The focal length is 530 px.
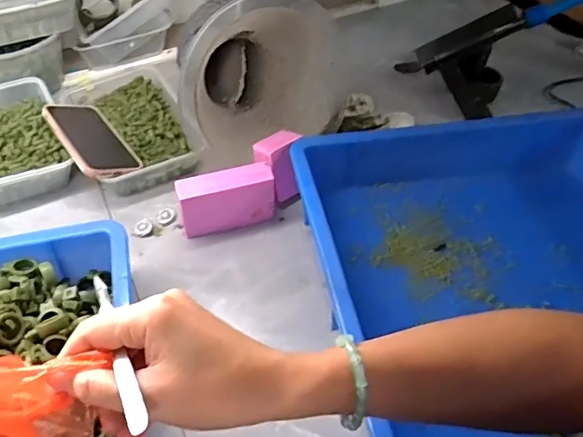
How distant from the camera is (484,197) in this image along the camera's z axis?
65.3 centimetres

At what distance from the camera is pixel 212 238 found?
2.030ft

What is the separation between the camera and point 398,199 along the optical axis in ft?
2.135

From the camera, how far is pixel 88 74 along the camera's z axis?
0.829m

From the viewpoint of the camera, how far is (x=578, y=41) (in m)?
0.981

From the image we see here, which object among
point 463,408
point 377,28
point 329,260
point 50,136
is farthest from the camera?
point 377,28

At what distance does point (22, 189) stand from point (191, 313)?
42.3 centimetres

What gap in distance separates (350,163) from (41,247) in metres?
0.362

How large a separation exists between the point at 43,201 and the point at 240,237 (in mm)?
259

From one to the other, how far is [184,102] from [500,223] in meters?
0.382

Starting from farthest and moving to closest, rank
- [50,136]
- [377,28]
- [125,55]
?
[377,28]
[125,55]
[50,136]

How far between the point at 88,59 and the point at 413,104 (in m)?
0.520

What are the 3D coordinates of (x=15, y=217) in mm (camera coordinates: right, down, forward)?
(-349, -1, 631)

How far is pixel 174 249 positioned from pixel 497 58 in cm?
62.6

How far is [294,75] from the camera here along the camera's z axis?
0.685 metres

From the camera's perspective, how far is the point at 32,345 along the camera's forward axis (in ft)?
1.331

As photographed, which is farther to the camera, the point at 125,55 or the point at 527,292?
the point at 125,55

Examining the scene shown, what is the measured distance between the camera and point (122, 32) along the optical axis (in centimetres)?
82.7

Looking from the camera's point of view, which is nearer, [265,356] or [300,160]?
[265,356]

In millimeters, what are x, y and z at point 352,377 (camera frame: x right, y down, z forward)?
(32, 87, 301)

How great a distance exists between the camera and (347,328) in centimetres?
46.3

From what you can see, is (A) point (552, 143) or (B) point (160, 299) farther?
(A) point (552, 143)

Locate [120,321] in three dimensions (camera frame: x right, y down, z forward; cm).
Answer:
(-9.5, 5.7, 28.6)
